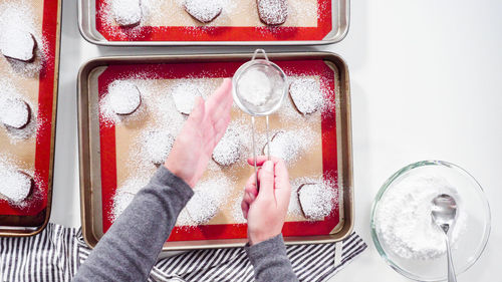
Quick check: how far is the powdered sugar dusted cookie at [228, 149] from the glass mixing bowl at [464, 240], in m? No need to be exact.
0.43 m
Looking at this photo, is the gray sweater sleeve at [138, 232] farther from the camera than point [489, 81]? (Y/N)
N
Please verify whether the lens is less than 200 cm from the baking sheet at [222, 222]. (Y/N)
Y
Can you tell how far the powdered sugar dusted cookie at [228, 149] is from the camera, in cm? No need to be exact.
105 cm
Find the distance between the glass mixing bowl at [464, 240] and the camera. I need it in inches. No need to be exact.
42 in
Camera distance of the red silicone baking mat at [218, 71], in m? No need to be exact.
1.06 m
